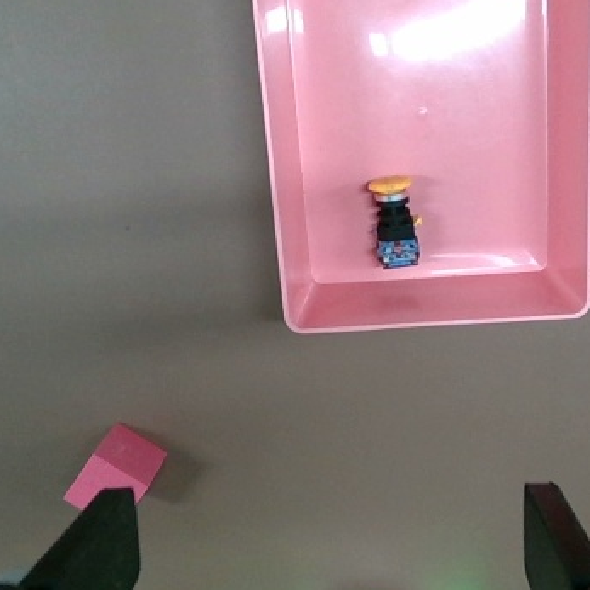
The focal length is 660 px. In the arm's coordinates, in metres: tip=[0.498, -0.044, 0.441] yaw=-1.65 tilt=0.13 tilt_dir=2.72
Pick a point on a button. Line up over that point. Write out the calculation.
Button: at (397, 223)
Going straight down, the gripper lands at: (378, 207)
Error right in the image ≈ 0.015 m
Error up in the image ≈ -0.014 m
Image right, in the arm's axes = (cos(yaw), sin(yaw)) = (cos(-1.65), sin(-1.65)) = (-0.079, -0.997)
Image up, in the arm's axes = (-sin(yaw), cos(yaw)) = (0.997, -0.079)
Move = error right × image right + error up × image up = 0.015 × (-0.079, -0.997) + (-0.014) × (0.997, -0.079) = (-0.015, -0.014) m
Target = tip + move = (0.498, -0.044) + (-0.015, -0.014) = (0.483, -0.058) m
Length of the move = √((-0.015)² + (-0.014)²) = 0.021 m
Lined up before moving (within 0.02 m)? 0.021 ≥ 0.02, so no
